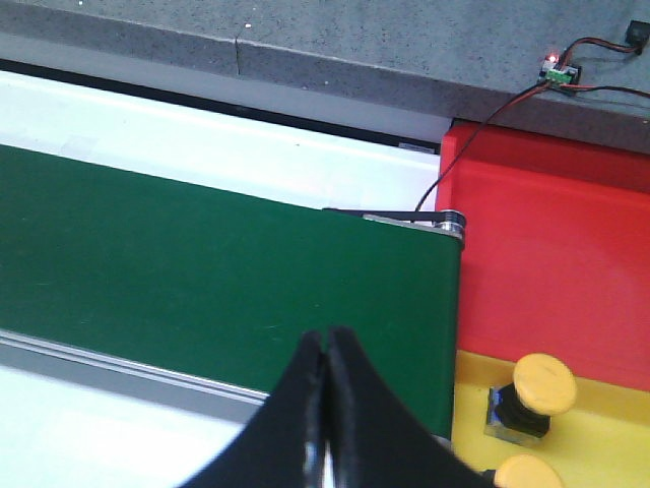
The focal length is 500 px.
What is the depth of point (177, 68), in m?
0.526
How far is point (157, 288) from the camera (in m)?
0.340
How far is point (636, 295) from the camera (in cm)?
43.7
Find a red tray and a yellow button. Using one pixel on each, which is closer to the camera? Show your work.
Red tray: at (556, 271), depth ~ 44.9 cm
Yellow button: at (544, 383), depth ~ 30.6 cm
Comparison: 30.6 < 44.9
Answer: yellow button
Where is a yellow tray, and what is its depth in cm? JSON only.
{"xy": [596, 444], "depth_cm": 35.9}
